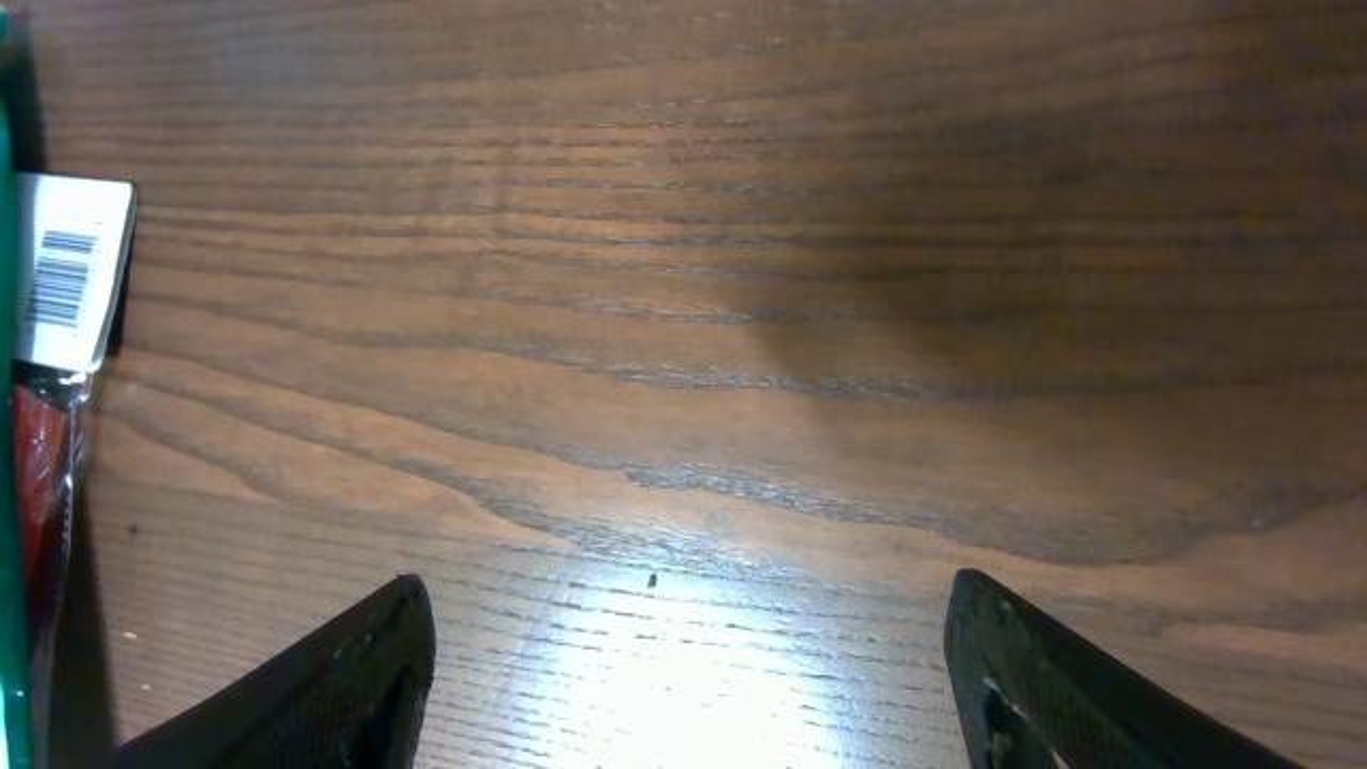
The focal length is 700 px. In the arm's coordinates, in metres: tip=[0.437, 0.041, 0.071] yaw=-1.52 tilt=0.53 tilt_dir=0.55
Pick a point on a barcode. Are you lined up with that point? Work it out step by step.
Barcode: at (65, 248)
Where the gripper would land: (765, 533)
Gap right in the image ~ -0.235 m
Gap up in the image ~ 0.083 m
Image right, in the arm's axes = (cos(yaw), sin(yaw)) = (cos(-1.52), sin(-1.52)) = (0.051, -0.999)
Image up, in the arm's axes = (-sin(yaw), cos(yaw)) = (0.999, 0.051)
Move = gap right * image right + gap up * image up = -0.235 * (0.051, -0.999) + 0.083 * (0.999, 0.051) = (0.071, 0.239) m
Target = tip + move = (0.437, 0.041) + (0.071, 0.239) = (0.508, 0.280) m
Distance to move = sqrt(0.071**2 + 0.239**2) = 0.249 m
Lined up (within 0.02 m)? 0.249 >= 0.02, so no
